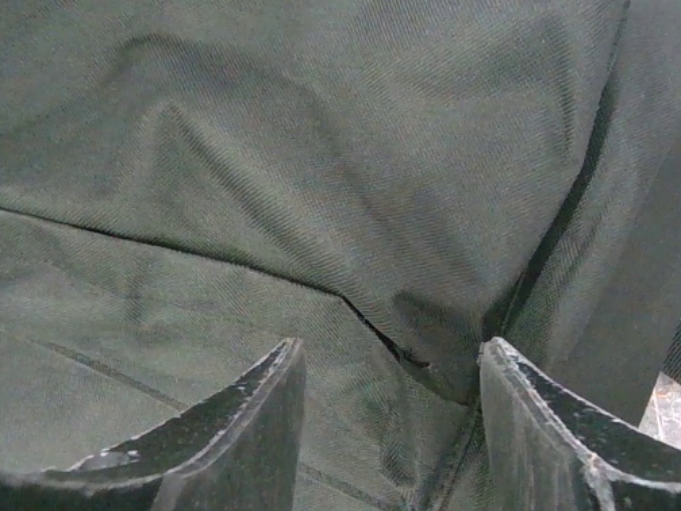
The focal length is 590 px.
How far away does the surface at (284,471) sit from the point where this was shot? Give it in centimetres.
11.4 centimetres.

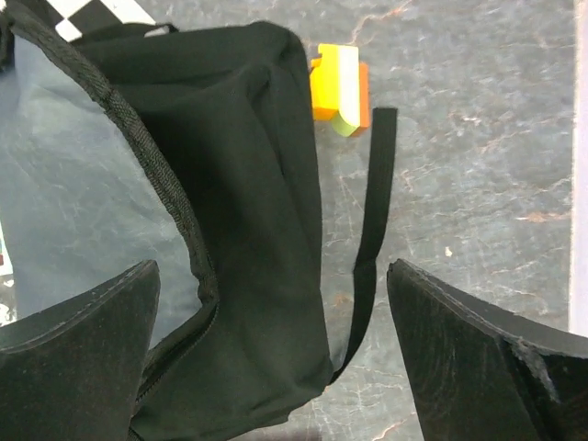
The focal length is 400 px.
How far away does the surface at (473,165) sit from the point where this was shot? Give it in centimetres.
43.5 centimetres.

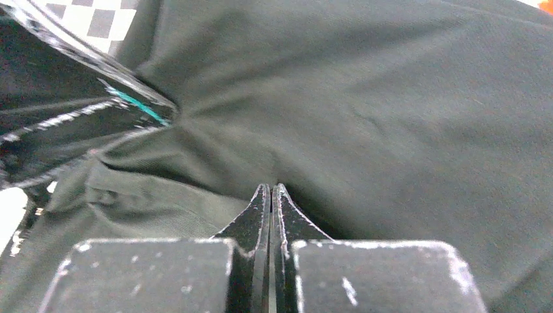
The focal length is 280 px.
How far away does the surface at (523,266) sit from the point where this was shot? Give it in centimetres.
12.1 centimetres.

